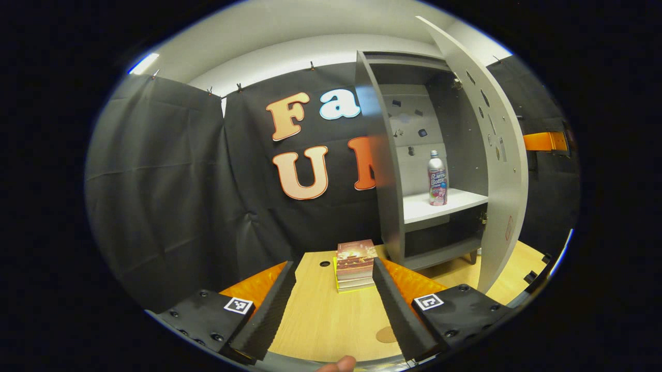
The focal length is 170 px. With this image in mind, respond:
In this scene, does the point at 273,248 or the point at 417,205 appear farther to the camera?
the point at 273,248

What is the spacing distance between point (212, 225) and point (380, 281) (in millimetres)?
863

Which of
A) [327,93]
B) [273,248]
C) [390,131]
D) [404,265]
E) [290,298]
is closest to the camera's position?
[390,131]

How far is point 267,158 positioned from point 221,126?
0.444m

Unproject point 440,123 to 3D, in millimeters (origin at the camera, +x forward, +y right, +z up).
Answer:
(602, 531, 352)

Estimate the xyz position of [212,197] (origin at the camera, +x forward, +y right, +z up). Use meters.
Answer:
(0.720, -0.620, -0.054)

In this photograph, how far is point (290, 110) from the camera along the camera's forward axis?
2.918ft

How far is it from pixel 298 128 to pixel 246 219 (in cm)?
69.3

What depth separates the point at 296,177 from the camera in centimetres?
92.5

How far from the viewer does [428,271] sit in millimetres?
512

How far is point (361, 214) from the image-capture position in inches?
35.15

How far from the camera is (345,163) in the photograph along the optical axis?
34.05 inches

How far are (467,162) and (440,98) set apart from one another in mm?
354

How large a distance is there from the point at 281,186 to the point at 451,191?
0.900m

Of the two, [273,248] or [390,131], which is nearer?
[390,131]

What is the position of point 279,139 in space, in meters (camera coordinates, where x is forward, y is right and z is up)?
(0.911, -0.297, 0.330)

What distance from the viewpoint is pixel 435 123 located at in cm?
62.8

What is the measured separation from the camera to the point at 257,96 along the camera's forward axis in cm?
88.1

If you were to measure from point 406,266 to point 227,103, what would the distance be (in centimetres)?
146.6

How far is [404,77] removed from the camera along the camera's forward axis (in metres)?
0.510

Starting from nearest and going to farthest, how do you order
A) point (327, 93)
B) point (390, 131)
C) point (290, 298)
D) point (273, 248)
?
point (390, 131) < point (290, 298) < point (327, 93) < point (273, 248)

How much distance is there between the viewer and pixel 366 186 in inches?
33.57

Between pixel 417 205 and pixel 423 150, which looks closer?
pixel 417 205
